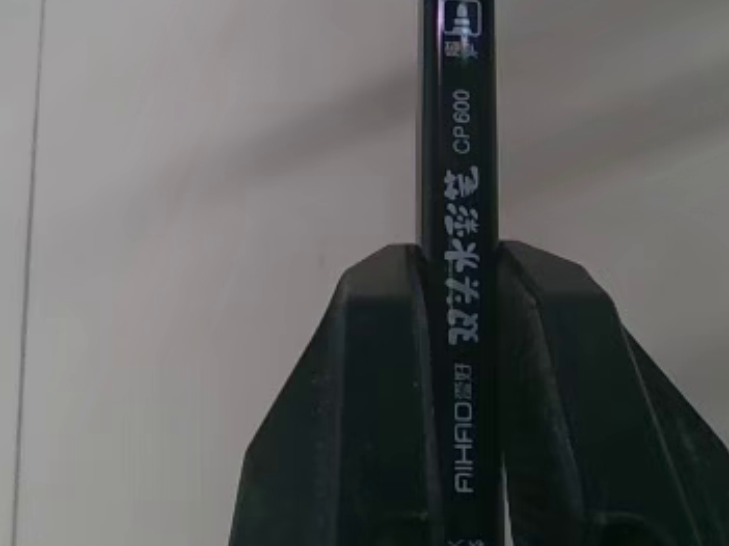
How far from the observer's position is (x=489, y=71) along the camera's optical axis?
3.85 inches

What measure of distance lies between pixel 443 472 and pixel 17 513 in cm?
18.5

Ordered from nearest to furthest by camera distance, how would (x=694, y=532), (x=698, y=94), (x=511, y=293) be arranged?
(x=694, y=532), (x=511, y=293), (x=698, y=94)

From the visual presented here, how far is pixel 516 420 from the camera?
8.1 cm

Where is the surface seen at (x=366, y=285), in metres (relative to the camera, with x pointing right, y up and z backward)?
(0.000, -0.001, -0.084)

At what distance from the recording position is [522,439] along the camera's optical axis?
7.9cm

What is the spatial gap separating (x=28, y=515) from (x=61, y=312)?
0.057 metres

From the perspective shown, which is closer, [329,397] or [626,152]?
[329,397]

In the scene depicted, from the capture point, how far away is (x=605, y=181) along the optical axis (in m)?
0.158

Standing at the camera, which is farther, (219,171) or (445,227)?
(219,171)

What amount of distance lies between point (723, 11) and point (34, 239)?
0.692 ft

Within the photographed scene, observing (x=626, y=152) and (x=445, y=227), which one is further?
(x=626, y=152)

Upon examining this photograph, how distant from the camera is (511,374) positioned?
0.276 ft

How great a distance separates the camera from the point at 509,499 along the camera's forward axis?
86 millimetres

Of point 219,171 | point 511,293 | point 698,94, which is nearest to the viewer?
point 511,293

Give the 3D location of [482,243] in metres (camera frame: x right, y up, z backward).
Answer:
(0.013, 0.003, -0.092)

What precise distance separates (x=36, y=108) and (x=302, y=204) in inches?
5.31

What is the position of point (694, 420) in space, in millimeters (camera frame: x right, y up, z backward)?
(28, -12, -70)

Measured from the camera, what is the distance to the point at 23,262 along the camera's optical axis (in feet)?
0.864

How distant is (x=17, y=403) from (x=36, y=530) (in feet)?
0.126

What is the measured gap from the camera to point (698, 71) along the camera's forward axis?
0.154 m

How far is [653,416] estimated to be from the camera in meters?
0.068

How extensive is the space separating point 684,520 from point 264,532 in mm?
31
